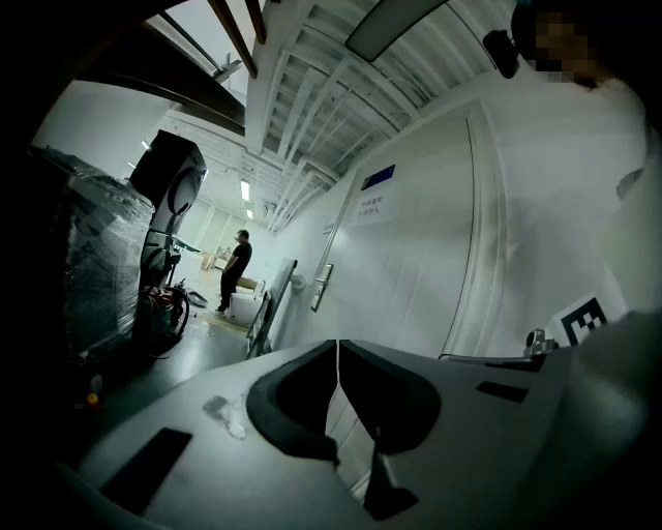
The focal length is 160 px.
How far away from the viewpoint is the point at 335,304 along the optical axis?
0.826m

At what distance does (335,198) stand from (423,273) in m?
1.374

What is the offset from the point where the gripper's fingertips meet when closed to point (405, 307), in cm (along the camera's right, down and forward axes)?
(23.6, 9.3, 38.3)

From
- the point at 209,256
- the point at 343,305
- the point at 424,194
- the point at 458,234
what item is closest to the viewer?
the point at 458,234

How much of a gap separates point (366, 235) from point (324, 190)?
157.9cm

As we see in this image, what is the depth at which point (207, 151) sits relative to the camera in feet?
6.804

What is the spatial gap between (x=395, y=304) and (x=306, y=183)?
216.4 centimetres

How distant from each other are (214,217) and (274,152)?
147.41 inches

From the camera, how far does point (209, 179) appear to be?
309.0 cm

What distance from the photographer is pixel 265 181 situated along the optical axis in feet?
9.376

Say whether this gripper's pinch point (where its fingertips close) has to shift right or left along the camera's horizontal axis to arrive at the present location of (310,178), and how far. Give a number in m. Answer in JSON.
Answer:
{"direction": "left", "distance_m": 0.321}

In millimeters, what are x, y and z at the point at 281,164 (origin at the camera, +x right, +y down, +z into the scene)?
(-734, -1426, 1927)

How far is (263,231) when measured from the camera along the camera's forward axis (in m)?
4.551

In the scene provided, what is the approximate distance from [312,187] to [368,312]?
2.143m

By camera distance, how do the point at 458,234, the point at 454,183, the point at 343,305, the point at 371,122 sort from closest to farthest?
the point at 458,234
the point at 454,183
the point at 343,305
the point at 371,122

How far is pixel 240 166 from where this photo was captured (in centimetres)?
248.4

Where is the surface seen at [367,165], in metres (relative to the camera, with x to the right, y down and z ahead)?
(0.281, -0.830, 1.157)

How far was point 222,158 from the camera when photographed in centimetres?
227.2

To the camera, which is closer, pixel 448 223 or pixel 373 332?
pixel 448 223

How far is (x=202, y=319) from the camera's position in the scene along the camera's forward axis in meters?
1.633

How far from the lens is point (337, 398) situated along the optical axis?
1.715 ft

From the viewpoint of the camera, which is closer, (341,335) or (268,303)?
(341,335)

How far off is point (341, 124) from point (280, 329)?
7.186 ft

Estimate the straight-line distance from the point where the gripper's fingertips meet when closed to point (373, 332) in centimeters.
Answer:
51.1

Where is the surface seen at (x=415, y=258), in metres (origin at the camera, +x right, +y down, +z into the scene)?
(0.298, -0.024, 0.534)

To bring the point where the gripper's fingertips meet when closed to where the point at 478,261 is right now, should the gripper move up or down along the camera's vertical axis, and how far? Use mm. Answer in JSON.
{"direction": "up", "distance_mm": 63}

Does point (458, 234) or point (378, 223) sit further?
point (378, 223)
